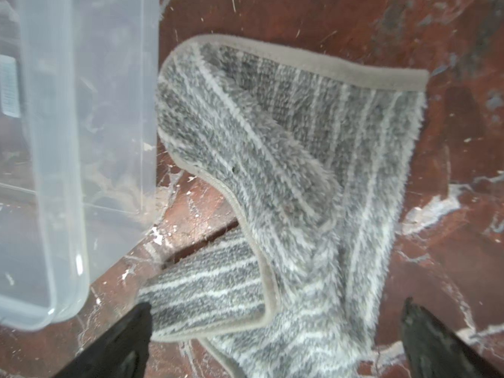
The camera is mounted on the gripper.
Does the distance from the fingertips to the grey cloth at x=295, y=127, in a straight line, come to at most 5 centimeters?
no
Hey, if someone wanted to slide the barcode sticker at x=5, y=61 so it lines up with the gripper, would they push it right or left in the photo?
right
in the photo, does the grey cloth at x=295, y=127 have to go down or up to get to the barcode sticker at x=5, y=61?
up
